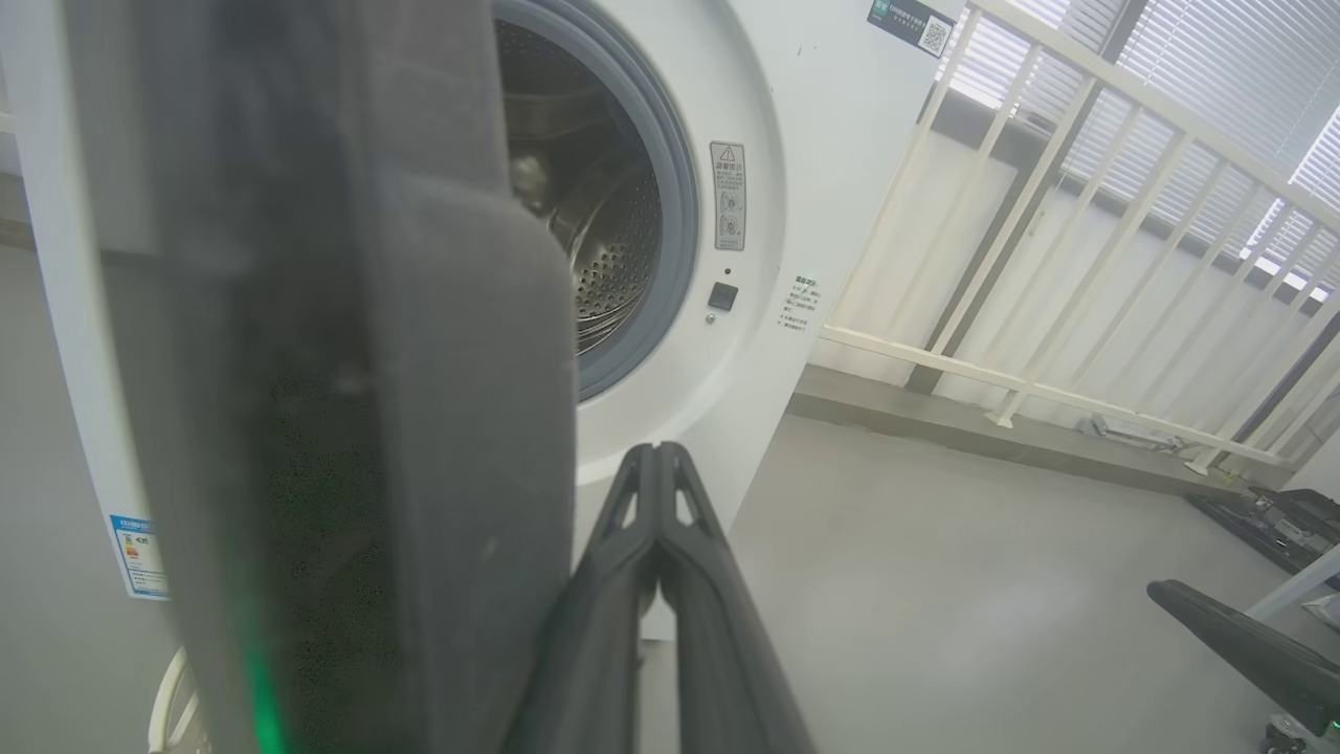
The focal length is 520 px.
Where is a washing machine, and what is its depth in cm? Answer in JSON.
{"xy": [826, 157], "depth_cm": 38.9}
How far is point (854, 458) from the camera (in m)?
1.23
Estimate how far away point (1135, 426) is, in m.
1.61
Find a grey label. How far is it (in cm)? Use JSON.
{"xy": [729, 196], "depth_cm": 40.3}
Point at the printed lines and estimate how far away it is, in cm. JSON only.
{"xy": [805, 304], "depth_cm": 44.2}
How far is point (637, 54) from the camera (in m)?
0.35
